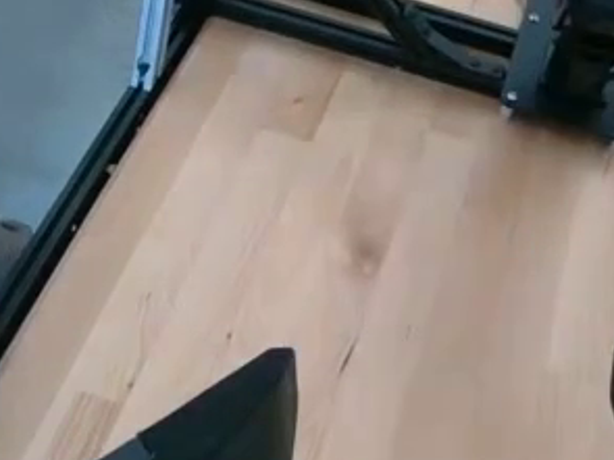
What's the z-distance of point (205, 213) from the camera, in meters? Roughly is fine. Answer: about 0.56 m
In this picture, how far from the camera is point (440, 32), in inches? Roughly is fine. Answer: about 25 in
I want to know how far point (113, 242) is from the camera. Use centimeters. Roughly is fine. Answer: about 55 cm
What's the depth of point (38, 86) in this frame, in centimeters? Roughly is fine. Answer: about 152 cm
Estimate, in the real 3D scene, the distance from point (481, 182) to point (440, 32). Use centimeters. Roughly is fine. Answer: about 17 cm
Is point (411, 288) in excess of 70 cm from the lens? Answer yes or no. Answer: no
